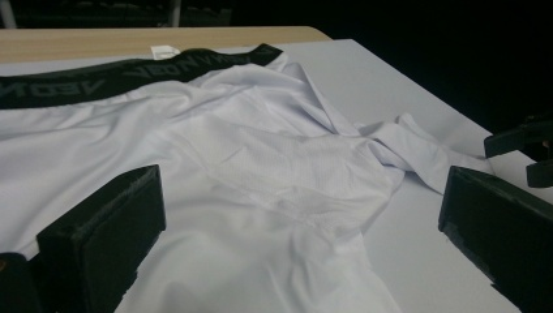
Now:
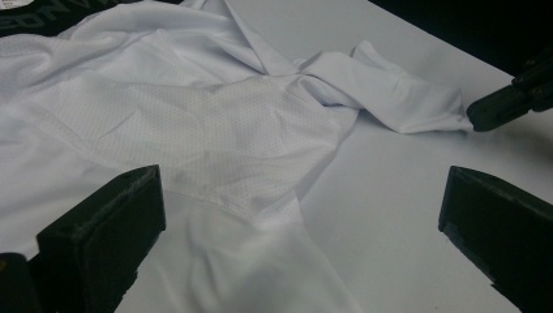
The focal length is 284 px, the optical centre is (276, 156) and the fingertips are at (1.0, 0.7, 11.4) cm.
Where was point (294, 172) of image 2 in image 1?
[362, 213]
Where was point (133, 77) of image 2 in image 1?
[238, 120]
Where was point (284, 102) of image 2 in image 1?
[354, 158]
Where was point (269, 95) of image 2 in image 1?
[343, 151]
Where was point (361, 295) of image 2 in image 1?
out of view
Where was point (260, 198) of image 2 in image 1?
[341, 228]
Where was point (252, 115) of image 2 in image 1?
[328, 164]
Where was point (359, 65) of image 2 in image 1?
[411, 136]
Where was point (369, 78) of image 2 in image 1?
[416, 147]
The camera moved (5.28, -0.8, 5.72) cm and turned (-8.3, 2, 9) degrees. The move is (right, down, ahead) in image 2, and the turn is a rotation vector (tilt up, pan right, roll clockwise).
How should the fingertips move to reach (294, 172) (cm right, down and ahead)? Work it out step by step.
Match in image 1: (362, 213)
Lens distortion: small
With the camera's turn undone = (362, 213) rotated by (8.3, -2, -9) degrees = (355, 158)
Parallax in x = 355 − 294 = 61 px
Pixels from centre = 355 − 276 = 79 px
Depth = (focal length × move right − pixels from centre × move ahead) ÷ parallax = (284 × 5.28 − 79 × 5.72) ÷ 61 = (1499.52 − 451.88) ÷ 61 = 1047.64 ÷ 61 = 17.2 cm
Right of the camera = (x − centre x) × depth ÷ focal length = (294 − 276) × 17.2 ÷ 284 = 1.1 cm
Down from the camera = (y − centre y) × depth ÷ focal length = (172 − 156) × 17.2 ÷ 284 = 1.0 cm
From the fingertips = (right, down, depth) − fingertips = (1.1, 1.0, 17.2) − (1.0, 0.7, 11.4) = (0.1, 0.3, 5.8) cm
Would closing now pinch that exact spot? no
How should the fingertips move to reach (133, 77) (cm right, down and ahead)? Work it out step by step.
Match in image 1: (238, 120)
Lens distortion: small
With the camera's turn undone = (238, 120) rotated by (8.3, -2, -9) degrees = (218, 84)
Parallax in x = 218 − 133 = 85 px
Pixels from centre = 218 − 276 = -58 px
Depth = (focal length × move right − pixels from centre × move ahead) ÷ parallax = (284 × 5.28 − (-58) × 5.72) ÷ 85 = (1499.52 − (-331.76)) ÷ 85 = 1831.28 ÷ 85 = 21.5 cm
Right of the camera = (x − centre x) × depth ÷ focal length = (133 − 276) × 21.5 ÷ 284 = -10.8 cm
Down from the camera = (y − centre y) × depth ÷ focal length = (77 − 156) × 21.5 ÷ 284 = -6.0 cm
From the fingertips = (right, down, depth) − fingertips = (-10.8, -6.0, 21.5) − (1.0, 0.7, 11.4) = (-11.8, -6.7, 10.1) cm
Would closing now pinch that exact spot? no
